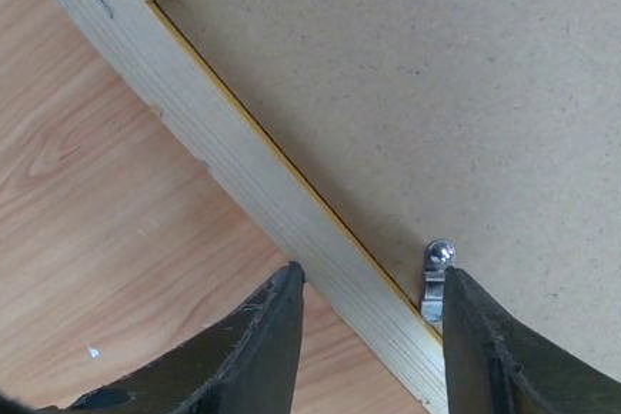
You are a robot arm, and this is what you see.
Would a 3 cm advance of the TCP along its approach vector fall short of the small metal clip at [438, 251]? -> No.
